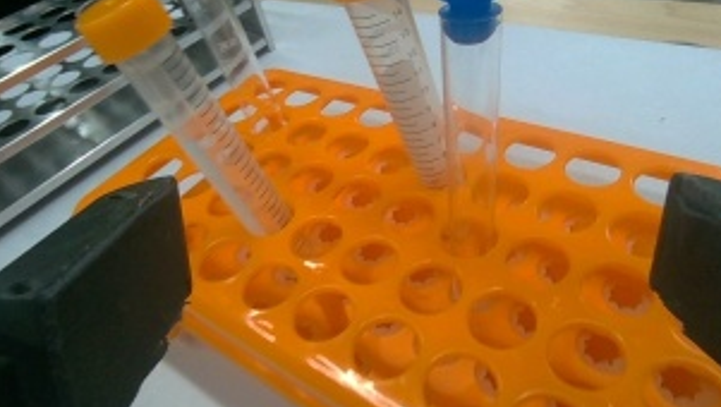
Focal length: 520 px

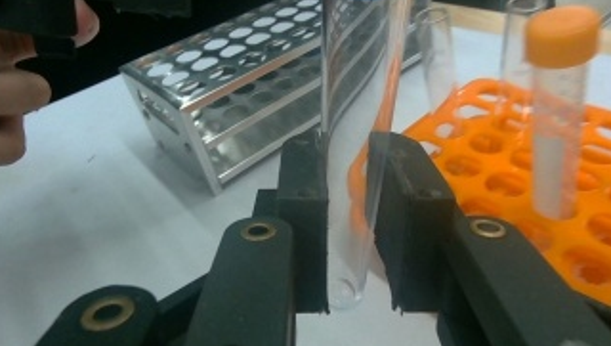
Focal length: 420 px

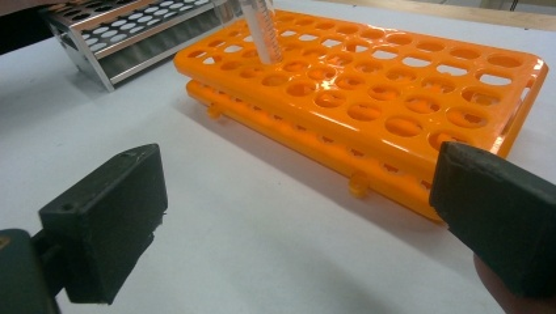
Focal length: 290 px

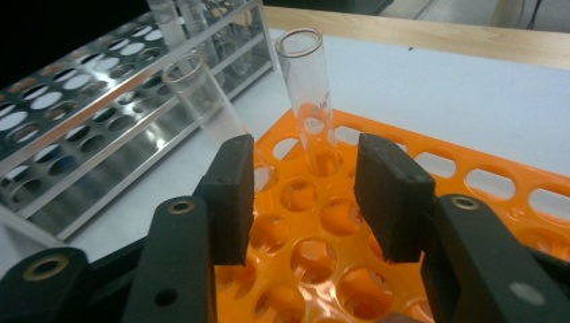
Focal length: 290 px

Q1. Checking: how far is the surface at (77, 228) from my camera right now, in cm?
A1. 20.1 cm

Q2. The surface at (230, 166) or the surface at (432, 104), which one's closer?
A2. the surface at (230, 166)

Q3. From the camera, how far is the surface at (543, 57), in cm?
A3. 27.2 cm

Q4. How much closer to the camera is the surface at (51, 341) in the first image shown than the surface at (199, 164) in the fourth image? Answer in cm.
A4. 16.8 cm

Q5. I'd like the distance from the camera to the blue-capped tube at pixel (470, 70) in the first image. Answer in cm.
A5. 12.6 cm

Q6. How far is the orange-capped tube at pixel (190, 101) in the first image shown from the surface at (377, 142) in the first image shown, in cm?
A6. 8.0 cm

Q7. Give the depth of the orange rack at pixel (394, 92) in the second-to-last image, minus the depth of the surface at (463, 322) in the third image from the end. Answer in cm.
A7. 9.9 cm

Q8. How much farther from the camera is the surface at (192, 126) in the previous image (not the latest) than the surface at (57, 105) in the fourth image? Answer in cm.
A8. 6.4 cm

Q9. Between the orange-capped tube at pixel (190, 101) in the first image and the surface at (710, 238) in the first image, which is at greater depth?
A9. the orange-capped tube at pixel (190, 101) in the first image

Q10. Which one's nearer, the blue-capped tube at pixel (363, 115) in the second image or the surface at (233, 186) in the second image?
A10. the blue-capped tube at pixel (363, 115) in the second image

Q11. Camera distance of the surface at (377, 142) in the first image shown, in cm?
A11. 20.6 cm

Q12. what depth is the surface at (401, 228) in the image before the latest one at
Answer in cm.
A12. 15.9 cm

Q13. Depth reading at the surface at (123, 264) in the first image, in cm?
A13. 7.8 cm

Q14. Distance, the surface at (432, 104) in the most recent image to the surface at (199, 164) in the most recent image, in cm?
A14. 19.0 cm

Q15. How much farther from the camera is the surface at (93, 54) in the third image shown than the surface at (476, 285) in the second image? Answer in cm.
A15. 22.7 cm

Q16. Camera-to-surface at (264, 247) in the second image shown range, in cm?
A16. 6.7 cm

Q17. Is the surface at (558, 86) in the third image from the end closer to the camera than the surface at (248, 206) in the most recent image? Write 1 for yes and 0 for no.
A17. 0

